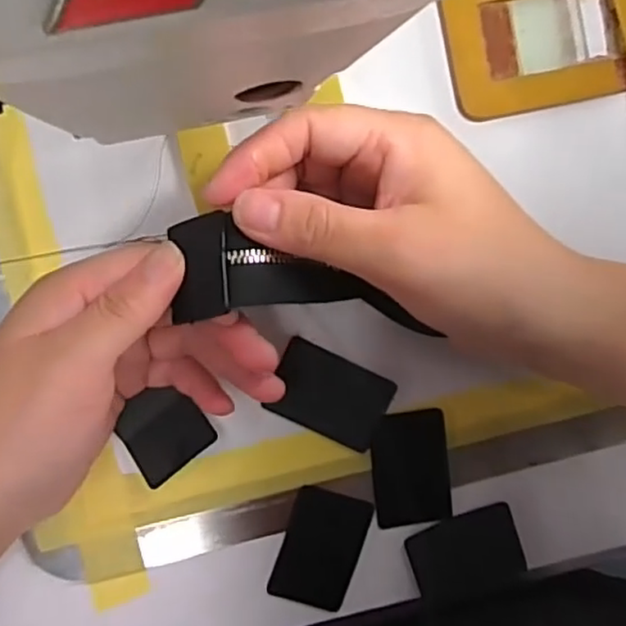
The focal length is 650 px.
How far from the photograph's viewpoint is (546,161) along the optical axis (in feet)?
0.964

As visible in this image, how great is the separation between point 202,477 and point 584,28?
0.865 ft

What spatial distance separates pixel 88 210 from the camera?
268 mm

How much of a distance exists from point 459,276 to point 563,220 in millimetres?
121

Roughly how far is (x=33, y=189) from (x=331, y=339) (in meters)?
0.141

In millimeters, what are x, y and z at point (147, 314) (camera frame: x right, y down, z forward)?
(-55, 0, 214)

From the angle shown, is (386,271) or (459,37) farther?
(459,37)

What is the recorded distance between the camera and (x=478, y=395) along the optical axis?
0.298m

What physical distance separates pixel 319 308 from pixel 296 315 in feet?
0.035

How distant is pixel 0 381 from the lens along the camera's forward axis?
0.204m

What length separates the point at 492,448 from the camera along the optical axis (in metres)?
0.302

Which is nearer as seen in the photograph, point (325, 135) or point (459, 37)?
point (325, 135)

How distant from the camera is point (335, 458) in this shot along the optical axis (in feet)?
0.951

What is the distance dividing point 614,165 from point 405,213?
15.1 centimetres

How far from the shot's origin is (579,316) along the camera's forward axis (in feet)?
0.698

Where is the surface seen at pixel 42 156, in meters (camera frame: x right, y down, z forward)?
(-0.112, -0.065, 0.268)

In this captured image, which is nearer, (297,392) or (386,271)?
(386,271)

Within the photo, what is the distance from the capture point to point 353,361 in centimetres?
29.1

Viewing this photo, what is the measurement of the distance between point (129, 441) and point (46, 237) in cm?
9.3

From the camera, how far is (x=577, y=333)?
0.708 ft

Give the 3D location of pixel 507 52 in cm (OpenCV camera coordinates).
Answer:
(8.7, -11.6, 28.8)
